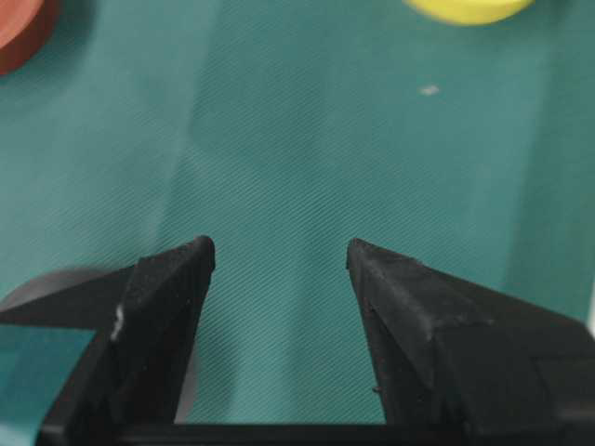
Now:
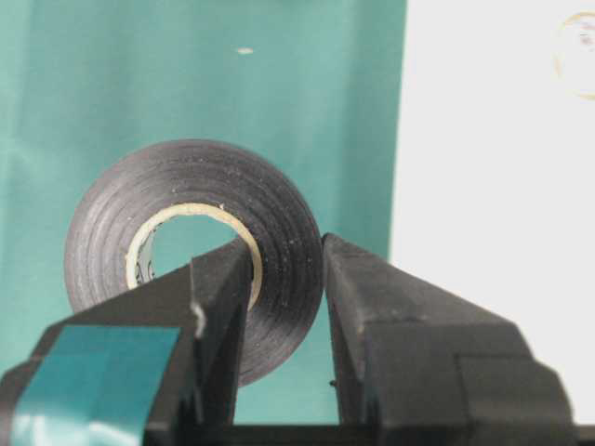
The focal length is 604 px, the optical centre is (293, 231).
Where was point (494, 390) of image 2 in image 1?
on the gripper
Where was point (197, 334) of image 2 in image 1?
on the gripper
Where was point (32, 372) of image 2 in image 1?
on the gripper
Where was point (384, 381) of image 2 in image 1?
on the gripper
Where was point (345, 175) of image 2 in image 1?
[515, 237]
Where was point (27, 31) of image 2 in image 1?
[218, 30]
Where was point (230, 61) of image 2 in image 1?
[416, 97]
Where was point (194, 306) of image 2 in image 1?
on the gripper
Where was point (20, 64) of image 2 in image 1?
[205, 63]
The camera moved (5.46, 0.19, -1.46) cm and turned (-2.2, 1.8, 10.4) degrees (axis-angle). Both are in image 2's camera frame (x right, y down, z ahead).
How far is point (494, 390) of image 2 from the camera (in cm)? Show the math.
In image 1: it moves with the camera, so can't triangulate
Depth by eye ≈ 7.8 cm
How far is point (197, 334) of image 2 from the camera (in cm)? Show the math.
In image 1: it moves with the camera, so can't triangulate
Depth by eye ≈ 9.0 cm
